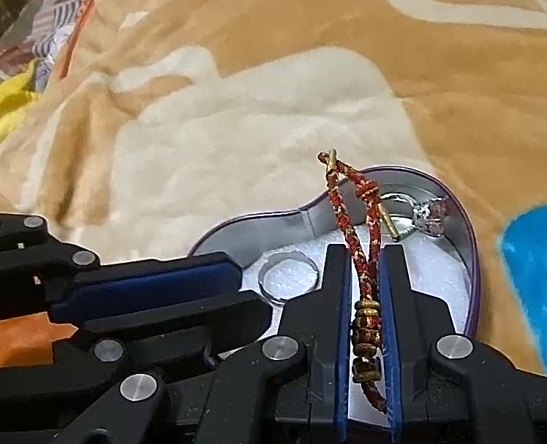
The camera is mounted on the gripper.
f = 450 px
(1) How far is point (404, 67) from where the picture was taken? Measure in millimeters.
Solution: 224 mm
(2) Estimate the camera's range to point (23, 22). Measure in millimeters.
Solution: 1025 mm
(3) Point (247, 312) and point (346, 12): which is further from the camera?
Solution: Point (346, 12)
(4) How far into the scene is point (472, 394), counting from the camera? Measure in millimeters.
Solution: 68 mm
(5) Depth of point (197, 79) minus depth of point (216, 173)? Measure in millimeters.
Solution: 42 mm
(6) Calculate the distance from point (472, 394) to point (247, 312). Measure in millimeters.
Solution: 67 mm
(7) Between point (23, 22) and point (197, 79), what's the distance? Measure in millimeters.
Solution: 1091 mm
